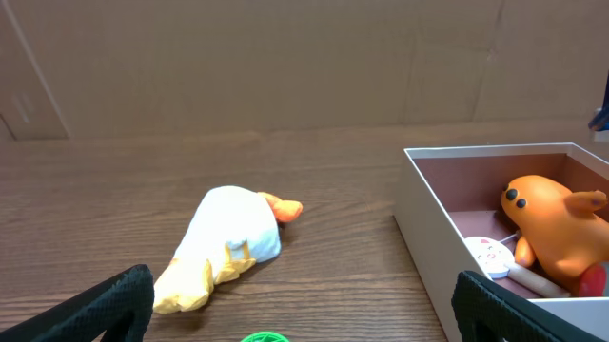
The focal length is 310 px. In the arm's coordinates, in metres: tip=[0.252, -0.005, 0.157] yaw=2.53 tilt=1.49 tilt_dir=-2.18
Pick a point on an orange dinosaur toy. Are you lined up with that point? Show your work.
Orange dinosaur toy: pixel (563, 240)
Spot straight below the gripper: below the picture
Gap right in the picture ≈ 0.232 m
Gap up in the picture ≈ 0.142 m
Picture right, in the arm's axes = (cos(yaw), sin(yaw)) = (cos(2.53), sin(2.53)) = (-0.819, 0.574)
Picture up, in the arm's axes = (-sin(yaw), cos(yaw)) = (-0.574, -0.819)
Move = gap right · picture right + gap up · picture up = 0.232 · (-0.819, 0.574) + 0.142 · (-0.574, -0.819) = (-0.272, 0.017) m
Goal = tip + move = (0.252, -0.005) + (-0.272, 0.017) = (-0.020, 0.012) m
Length of the move = √((-0.272)² + 0.017²) = 0.273 m
Lined up (within 0.02 m)? 0.273 ≥ 0.02, so no
